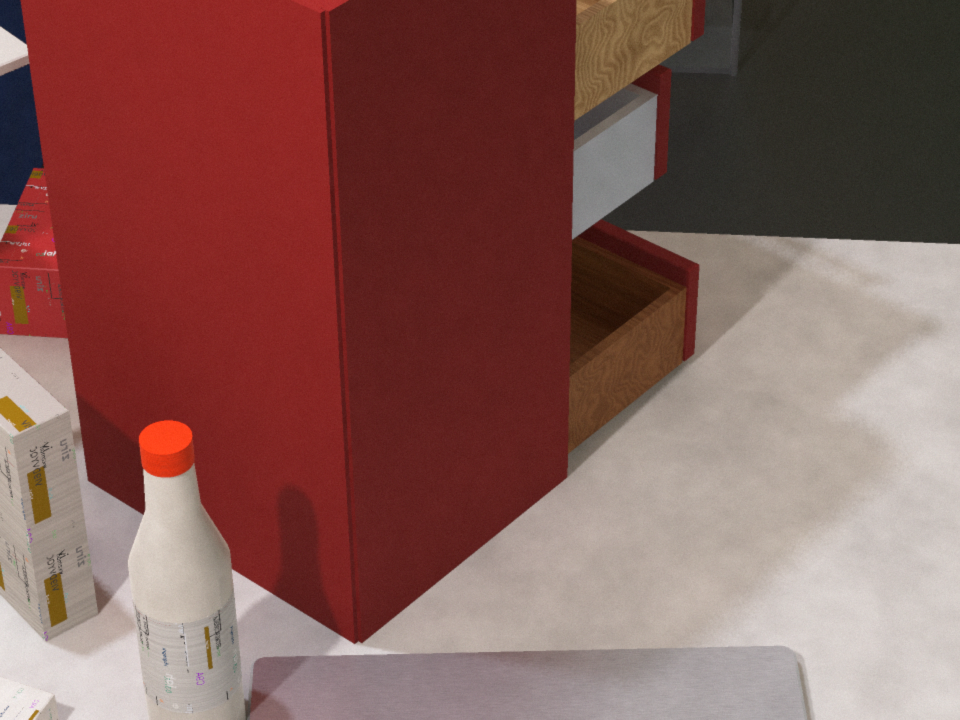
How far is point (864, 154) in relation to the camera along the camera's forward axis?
3163 millimetres

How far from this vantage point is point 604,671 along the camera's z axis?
1.54 m

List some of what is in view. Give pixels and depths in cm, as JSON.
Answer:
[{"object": "bottle", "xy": [183, 590], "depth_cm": 141.9}]

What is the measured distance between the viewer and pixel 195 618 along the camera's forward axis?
4.705 ft

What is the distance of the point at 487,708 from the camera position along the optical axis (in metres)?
1.52

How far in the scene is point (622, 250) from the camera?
178.4cm

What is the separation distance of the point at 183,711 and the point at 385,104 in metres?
0.39

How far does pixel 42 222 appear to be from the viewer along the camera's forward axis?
184.7cm

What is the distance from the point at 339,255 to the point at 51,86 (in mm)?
235

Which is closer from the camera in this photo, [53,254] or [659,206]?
[53,254]

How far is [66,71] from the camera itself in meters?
1.48

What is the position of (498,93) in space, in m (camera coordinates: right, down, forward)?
(0.011, -0.157, 1.451)

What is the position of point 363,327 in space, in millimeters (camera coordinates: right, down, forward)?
(-68, -19, 1439)

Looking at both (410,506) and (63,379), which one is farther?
(63,379)

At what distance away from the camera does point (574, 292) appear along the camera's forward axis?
1.83 meters

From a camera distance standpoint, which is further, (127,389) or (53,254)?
(53,254)

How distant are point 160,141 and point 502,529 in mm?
384

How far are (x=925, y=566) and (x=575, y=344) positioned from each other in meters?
0.32
